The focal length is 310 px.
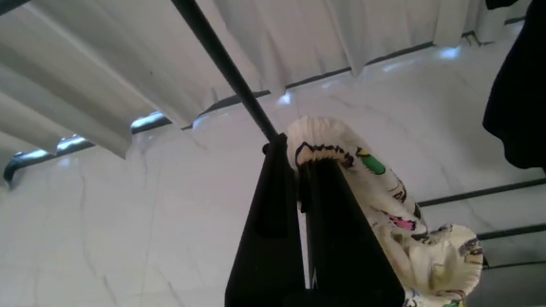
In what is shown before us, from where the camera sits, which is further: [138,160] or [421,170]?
[138,160]

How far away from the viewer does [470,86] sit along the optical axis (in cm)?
124.2

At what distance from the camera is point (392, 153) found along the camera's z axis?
1230 millimetres

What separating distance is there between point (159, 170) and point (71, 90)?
22.44 inches

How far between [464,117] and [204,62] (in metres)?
1.11

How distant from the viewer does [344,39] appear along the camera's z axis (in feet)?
4.19

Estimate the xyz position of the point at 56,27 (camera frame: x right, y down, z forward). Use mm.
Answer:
(-796, -465, 1108)

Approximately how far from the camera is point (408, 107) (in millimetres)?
1291

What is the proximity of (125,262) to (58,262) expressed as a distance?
447 mm

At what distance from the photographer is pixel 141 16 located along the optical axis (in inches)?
46.31

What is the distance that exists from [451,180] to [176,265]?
1151mm

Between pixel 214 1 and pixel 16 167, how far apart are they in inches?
74.99

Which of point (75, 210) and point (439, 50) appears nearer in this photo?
point (439, 50)

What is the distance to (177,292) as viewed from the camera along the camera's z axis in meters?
1.28

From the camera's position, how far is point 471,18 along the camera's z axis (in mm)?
1236

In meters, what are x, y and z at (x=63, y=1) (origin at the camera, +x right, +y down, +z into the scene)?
(-0.747, -0.542, 1.072)

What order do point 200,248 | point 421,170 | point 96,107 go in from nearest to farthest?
point 421,170 < point 200,248 < point 96,107

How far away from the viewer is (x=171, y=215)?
1.46 meters

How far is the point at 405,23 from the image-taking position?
1306 mm

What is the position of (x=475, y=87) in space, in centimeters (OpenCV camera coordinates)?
(80.7, -26.1, 123.0)

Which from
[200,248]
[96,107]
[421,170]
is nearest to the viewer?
[421,170]

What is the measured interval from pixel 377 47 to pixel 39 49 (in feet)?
4.73

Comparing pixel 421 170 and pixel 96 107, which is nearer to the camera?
pixel 421 170
